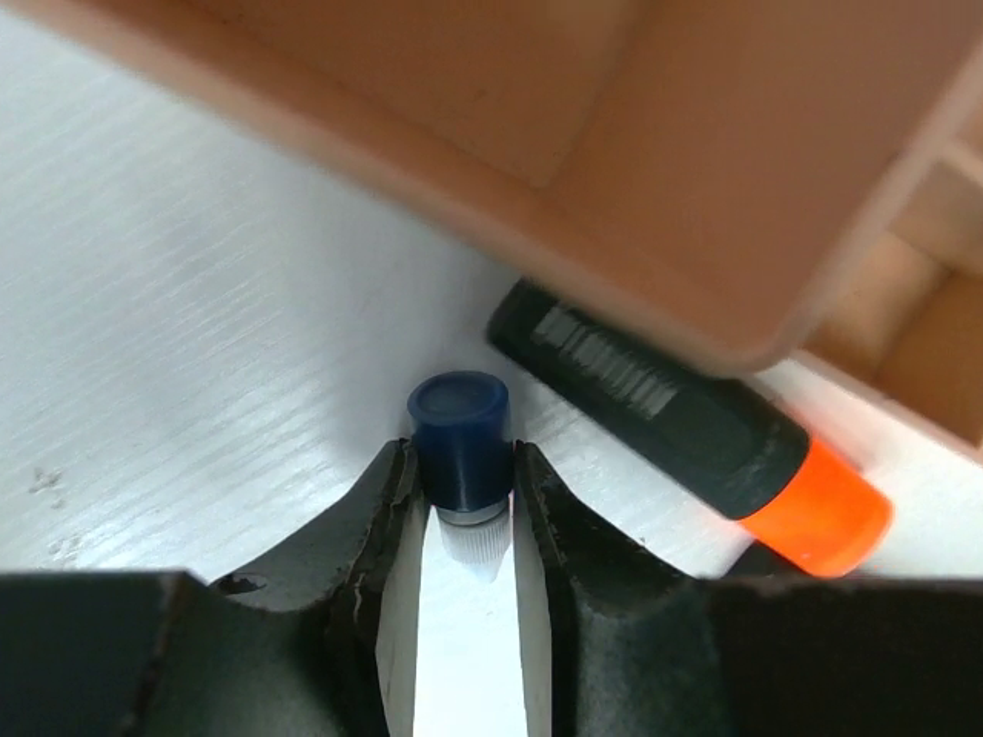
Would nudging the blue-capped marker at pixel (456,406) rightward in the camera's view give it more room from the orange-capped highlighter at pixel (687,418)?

No.

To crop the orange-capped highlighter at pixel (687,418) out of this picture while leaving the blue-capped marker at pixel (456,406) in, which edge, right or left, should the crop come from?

Right.

